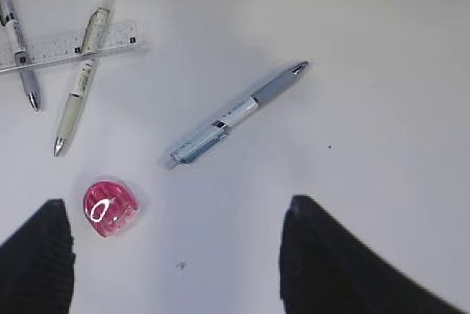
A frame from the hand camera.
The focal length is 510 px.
Tell me if the gripper is on the right or left side of the pink sharpener at (109, 204) as shown in the photo. Answer: Right.
Hey, the gripper's getting a bit close to the blue-grey pen at (216, 131) — which way should it scoot sideways to back off? Answer: Left.
Which way, up or down in the image, would the blue-grey pen at (216, 131) have to slide to end up at the pink sharpener at (109, 204)? Answer: Down.
